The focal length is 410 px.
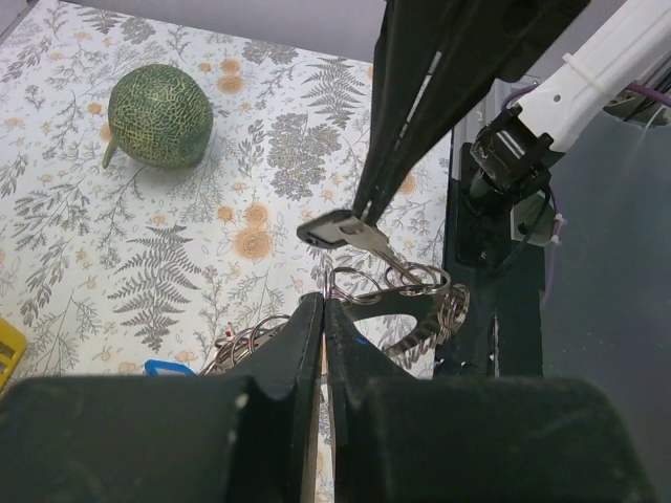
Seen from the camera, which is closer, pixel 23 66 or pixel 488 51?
pixel 488 51

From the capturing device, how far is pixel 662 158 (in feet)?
2.070

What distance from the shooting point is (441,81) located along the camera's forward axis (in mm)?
122

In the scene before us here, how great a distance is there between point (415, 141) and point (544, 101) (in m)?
0.351

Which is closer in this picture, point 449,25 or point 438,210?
point 449,25

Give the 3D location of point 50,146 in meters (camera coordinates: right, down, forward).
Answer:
(-0.372, -0.147, 0.547)

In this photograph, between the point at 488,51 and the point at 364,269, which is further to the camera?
the point at 364,269

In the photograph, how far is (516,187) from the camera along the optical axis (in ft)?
1.472

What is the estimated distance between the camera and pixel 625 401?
457mm

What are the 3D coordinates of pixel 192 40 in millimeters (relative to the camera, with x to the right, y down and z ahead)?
(-220, -351, 665)

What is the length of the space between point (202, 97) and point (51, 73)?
30.1 centimetres

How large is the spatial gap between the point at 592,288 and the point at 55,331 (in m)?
0.638

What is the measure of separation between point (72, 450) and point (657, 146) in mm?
839

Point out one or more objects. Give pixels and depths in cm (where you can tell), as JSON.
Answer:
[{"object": "dark-headed key", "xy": [338, 232], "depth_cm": 17.6}, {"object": "silver toothed ring", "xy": [432, 320]}]

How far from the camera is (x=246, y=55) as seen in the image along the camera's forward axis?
2.165ft

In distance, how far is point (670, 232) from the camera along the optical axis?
0.569 m

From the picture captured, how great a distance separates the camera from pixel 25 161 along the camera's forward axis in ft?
1.750

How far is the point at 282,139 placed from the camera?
23.00 inches
